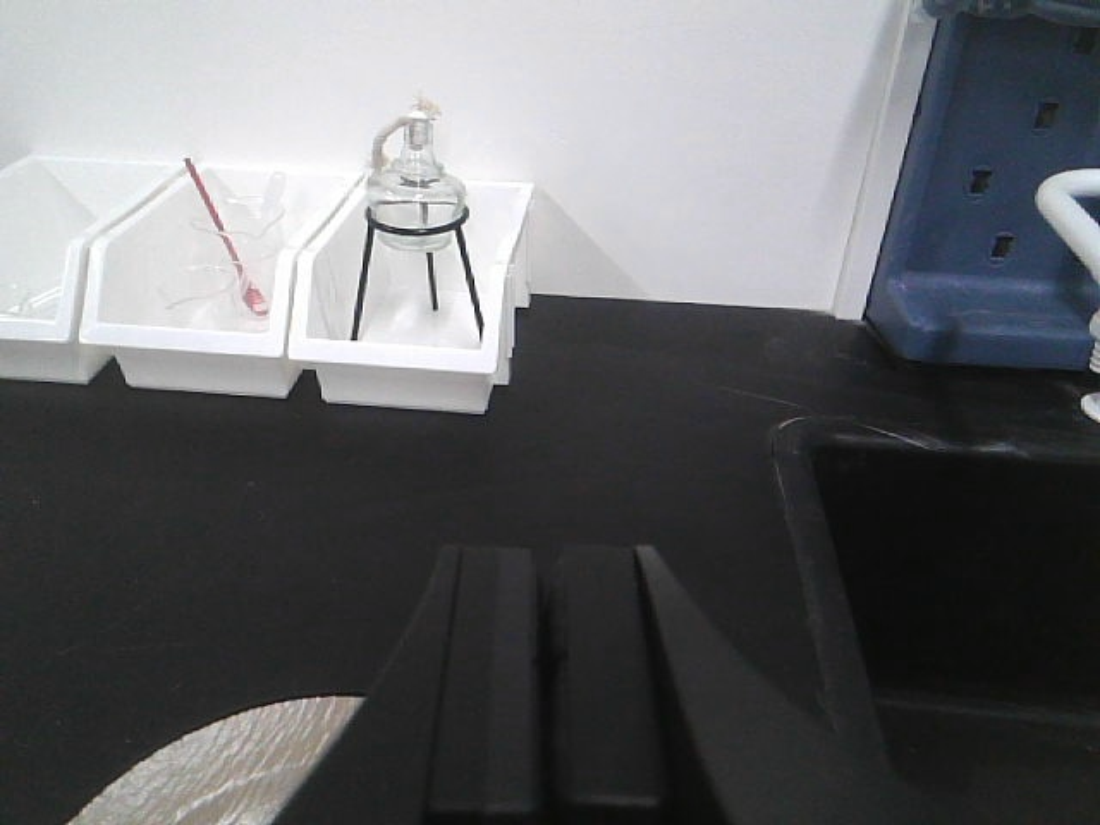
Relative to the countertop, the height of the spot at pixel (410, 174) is 161 millimetres.
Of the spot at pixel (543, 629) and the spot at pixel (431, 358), the spot at pixel (543, 629) is higher.
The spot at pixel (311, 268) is 105 millimetres above the countertop.
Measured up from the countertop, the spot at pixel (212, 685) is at 0 millimetres.
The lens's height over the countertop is 386 millimetres.
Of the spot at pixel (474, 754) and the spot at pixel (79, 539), the spot at pixel (474, 754) is higher.
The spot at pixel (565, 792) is 315 millimetres above the countertop.
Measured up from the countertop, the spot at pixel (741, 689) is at 315 millimetres.
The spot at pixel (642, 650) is 310 millimetres above the countertop.
